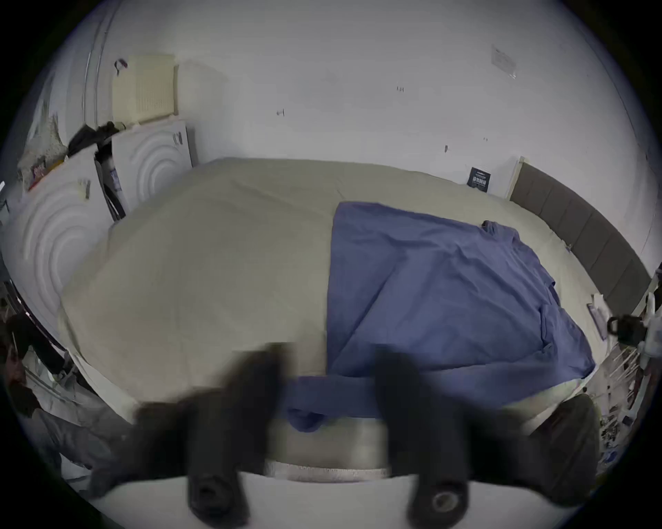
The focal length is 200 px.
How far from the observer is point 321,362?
20.2cm

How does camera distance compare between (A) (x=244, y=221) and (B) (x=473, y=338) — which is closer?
(B) (x=473, y=338)

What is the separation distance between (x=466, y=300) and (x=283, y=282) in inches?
11.56

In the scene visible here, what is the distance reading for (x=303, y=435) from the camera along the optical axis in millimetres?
138

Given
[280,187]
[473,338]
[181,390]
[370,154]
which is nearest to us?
[181,390]

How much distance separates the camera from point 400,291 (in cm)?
27.5

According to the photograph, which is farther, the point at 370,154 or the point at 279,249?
the point at 370,154

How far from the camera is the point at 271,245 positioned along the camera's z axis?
1.135 feet

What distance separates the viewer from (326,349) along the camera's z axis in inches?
8.43

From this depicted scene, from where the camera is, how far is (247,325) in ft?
0.749

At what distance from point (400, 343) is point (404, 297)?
2.92 inches

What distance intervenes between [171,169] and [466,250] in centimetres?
134.3

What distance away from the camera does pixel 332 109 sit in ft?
2.727

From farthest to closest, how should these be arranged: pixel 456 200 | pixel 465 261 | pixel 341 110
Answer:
pixel 341 110, pixel 456 200, pixel 465 261

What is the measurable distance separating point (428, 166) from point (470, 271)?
3.147 feet

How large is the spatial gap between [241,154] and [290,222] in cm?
97.1

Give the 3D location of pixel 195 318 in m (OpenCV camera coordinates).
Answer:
(-0.189, 0.074, 0.224)

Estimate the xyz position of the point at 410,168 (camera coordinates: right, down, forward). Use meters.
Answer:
(0.470, -0.574, 1.012)

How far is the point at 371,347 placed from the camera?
204 millimetres

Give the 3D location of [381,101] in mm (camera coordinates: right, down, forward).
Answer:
(268, -875, 780)

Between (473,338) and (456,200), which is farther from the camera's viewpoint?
(456,200)

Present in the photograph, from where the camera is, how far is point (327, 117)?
86.6 cm

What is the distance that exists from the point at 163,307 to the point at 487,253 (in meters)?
0.657
